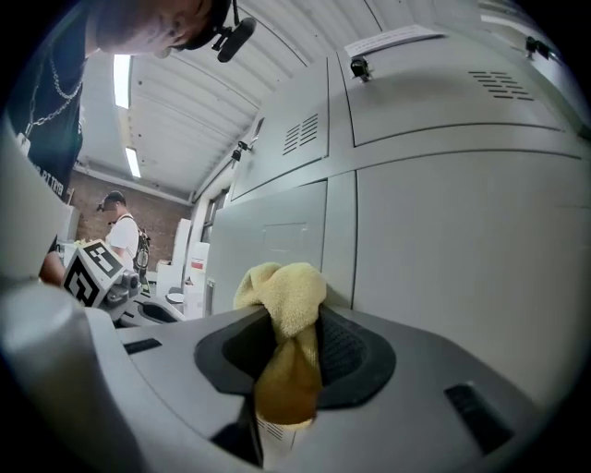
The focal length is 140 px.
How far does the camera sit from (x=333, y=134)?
14.7 cm

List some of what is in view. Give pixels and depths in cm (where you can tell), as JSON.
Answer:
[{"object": "person", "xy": [116, 226]}, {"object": "cloth", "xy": [283, 300], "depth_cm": 9.0}, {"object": "door", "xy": [278, 241], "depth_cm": 16.3}]

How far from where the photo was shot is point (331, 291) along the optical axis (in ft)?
0.361

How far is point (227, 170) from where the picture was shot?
211.9 cm

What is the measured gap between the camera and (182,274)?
111.68 inches

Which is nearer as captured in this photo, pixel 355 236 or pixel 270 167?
pixel 355 236

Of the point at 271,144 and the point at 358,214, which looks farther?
the point at 271,144

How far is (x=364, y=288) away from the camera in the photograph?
3.71 inches

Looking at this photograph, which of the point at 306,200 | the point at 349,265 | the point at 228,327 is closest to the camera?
the point at 228,327

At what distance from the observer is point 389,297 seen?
0.266 ft

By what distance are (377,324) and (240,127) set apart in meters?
2.321

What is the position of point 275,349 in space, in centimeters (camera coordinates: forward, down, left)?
(9.1, 9.1, 1.6)

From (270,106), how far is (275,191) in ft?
1.195

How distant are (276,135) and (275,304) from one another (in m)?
0.296

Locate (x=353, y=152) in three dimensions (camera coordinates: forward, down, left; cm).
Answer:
(12.5, -8.4, -5.8)

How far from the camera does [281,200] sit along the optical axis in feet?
0.579

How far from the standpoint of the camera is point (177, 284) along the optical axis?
8.827 feet

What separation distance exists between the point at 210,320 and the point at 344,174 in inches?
6.15
